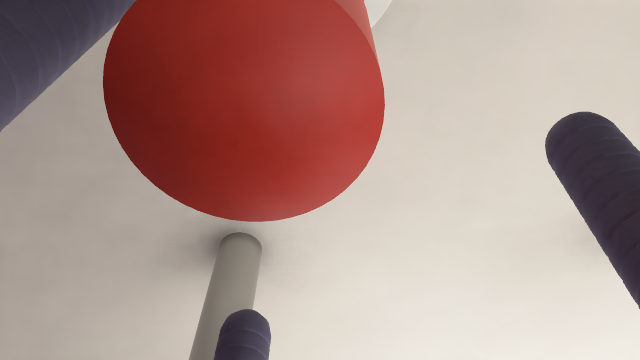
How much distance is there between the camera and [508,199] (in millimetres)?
269

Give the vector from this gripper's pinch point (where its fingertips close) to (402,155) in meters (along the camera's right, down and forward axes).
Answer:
(0.042, -0.007, 0.115)

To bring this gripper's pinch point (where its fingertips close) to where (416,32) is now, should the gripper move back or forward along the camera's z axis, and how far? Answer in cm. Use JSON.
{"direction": "forward", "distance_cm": 8.1}

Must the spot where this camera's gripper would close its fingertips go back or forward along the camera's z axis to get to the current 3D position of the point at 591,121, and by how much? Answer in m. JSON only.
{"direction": "back", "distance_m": 0.022}

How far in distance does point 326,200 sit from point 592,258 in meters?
0.285

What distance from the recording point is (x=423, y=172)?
10.27 inches

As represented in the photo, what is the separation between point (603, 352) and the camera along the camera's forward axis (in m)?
0.334

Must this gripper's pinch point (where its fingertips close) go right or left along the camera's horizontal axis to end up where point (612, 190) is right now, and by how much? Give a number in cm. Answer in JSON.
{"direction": "right", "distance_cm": 5.9}

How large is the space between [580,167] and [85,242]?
261 mm

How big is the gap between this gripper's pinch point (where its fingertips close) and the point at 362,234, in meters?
0.149

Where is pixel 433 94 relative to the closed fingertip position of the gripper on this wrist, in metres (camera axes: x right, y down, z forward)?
(0.053, -0.035, 0.097)

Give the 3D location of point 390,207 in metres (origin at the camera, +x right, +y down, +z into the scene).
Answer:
(0.037, 0.015, 0.273)

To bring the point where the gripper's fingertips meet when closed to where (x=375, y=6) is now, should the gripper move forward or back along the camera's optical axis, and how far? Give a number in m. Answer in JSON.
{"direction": "back", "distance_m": 0.025}

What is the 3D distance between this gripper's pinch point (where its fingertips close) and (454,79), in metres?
0.119

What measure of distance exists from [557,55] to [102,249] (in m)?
0.254

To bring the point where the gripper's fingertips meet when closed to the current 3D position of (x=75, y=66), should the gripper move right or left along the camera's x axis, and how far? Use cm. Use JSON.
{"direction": "left", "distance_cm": 10.9}

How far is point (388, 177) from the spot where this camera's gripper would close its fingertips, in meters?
0.127

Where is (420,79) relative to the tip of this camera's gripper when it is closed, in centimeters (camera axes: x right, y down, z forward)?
(4.7, -4.1, 9.3)

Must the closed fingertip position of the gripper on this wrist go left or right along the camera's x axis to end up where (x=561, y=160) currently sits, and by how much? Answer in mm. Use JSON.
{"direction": "right", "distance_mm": 57}

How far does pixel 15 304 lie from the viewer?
1.041ft
